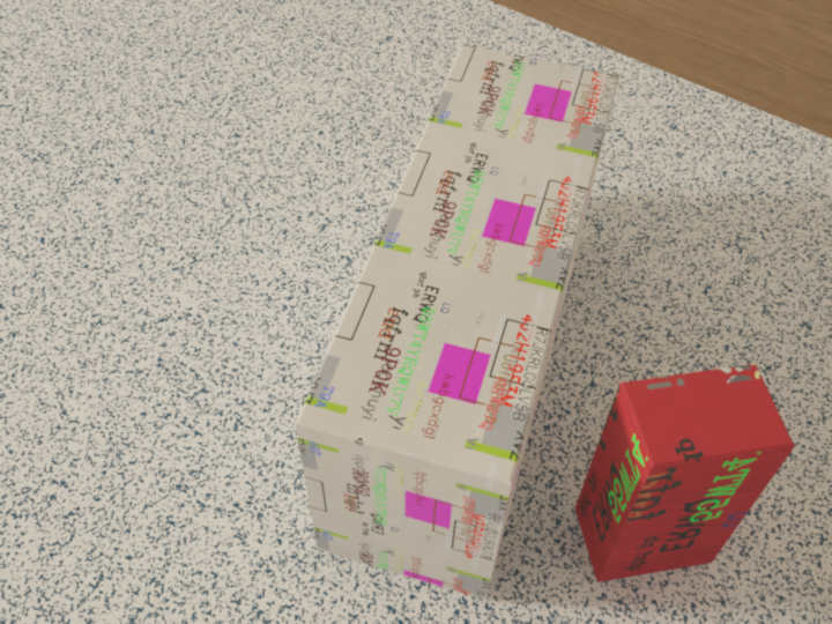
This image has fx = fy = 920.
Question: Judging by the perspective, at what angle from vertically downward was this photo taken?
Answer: Approximately 37 degrees.

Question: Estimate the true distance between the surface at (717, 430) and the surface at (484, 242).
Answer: Approximately 8.4 centimeters.

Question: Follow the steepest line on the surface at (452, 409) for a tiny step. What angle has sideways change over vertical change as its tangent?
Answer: Approximately 90 degrees.

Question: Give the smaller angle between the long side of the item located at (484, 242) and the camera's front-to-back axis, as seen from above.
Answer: Approximately 16 degrees.

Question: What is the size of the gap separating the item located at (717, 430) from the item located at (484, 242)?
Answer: Approximately 2.1 centimeters.

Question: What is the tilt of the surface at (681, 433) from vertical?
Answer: Approximately 90 degrees.

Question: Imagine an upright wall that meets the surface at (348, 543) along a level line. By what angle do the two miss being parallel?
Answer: Approximately 0 degrees.

